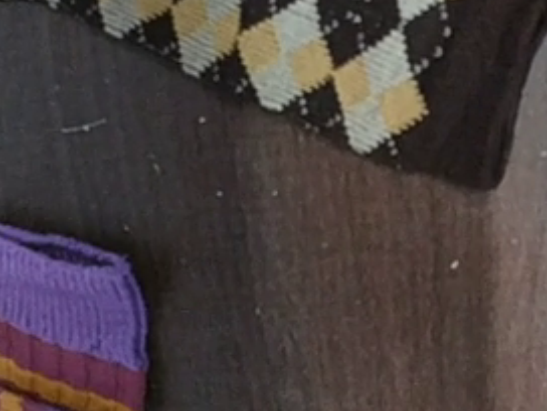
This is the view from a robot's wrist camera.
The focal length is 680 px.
The estimated depth of the surface at [439, 256] from the camera is 19 cm.
The camera sees the surface at [143, 9] at a depth of 20 cm.
The estimated depth of the surface at [489, 291] from the camera is 18 cm.
Comparing the surface at [119, 174] with the surface at [461, 262], the object at greater depth is the surface at [119, 174].
A straight line from the surface at [439, 256] to the surface at [119, 174] would be 10 cm long.
The depth at the surface at [151, 1] is 20 cm.
